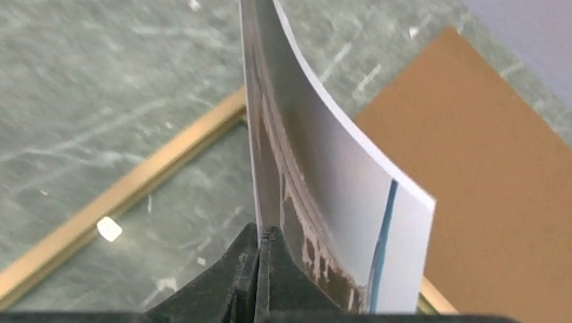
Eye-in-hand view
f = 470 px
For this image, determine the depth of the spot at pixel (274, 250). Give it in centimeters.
11.7cm.
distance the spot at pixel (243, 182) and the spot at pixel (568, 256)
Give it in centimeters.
37.1cm.
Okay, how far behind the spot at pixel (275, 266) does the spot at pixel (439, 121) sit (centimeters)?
41.7cm.
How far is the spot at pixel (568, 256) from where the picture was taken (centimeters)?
51.7cm.
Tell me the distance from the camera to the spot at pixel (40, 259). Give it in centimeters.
35.1cm.
